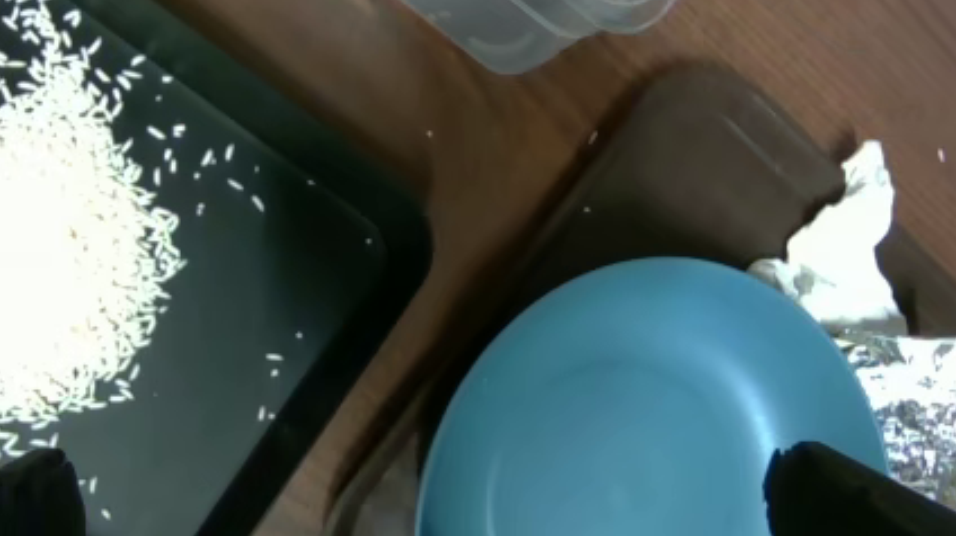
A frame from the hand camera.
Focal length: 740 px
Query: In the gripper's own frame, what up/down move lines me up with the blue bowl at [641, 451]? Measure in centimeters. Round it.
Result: Down: 15cm.
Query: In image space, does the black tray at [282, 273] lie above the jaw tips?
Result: Yes.
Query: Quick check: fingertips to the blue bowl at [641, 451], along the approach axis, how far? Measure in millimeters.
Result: ~171mm.
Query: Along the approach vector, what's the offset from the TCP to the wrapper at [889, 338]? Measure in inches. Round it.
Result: ~8in.
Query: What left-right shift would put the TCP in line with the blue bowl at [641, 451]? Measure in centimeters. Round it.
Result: Right: 10cm.
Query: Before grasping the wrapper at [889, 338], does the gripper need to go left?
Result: No.
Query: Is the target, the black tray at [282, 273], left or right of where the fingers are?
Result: Left.
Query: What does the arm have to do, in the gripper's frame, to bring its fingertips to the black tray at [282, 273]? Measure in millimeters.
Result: Left: 54mm / down: 71mm / forward: 179mm.
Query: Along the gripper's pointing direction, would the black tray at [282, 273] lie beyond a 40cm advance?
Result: No.
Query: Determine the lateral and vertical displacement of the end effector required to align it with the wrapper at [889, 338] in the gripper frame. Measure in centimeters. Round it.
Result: Right: 21cm / down: 11cm.
